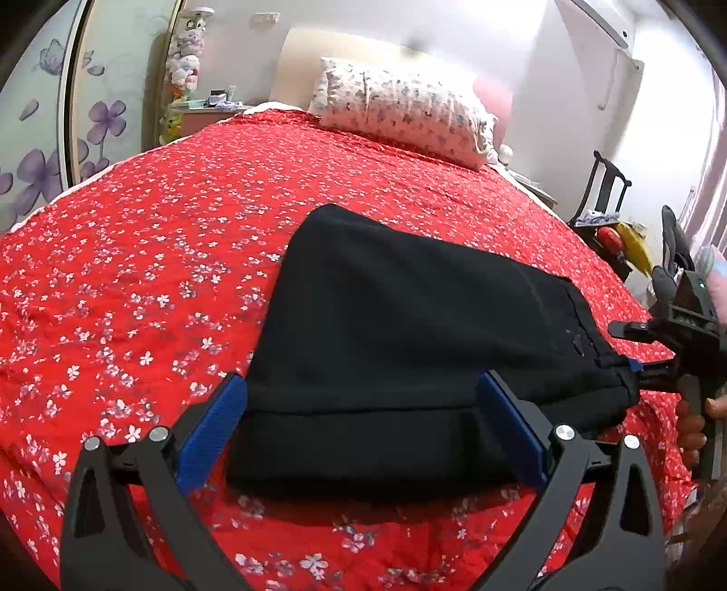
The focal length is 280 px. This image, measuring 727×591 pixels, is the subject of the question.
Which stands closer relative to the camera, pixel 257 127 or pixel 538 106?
pixel 257 127

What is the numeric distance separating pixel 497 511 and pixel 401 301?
0.434 ft

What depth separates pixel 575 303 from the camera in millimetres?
218

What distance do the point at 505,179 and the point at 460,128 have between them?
1.346 feet

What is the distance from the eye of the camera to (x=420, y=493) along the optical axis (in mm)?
100

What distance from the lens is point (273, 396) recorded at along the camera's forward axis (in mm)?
109

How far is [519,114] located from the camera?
134.6 centimetres

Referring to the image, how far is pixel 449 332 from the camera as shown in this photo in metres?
0.15

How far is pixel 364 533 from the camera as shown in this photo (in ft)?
0.28

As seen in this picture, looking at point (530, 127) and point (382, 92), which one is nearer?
point (382, 92)

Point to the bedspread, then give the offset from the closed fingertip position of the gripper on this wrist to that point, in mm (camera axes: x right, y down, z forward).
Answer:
[136, 272], offset (-191, -58, 48)

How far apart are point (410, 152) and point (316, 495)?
99.1 cm

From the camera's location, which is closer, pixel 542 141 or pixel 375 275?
pixel 375 275

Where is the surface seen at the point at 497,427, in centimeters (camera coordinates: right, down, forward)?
(4.9, 4.6, 8.7)

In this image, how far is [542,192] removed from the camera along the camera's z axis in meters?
1.45

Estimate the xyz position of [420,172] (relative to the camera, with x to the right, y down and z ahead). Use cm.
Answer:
(15.1, -33.8, 67.6)

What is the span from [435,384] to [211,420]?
0.10m

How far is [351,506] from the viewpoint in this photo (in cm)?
9.5
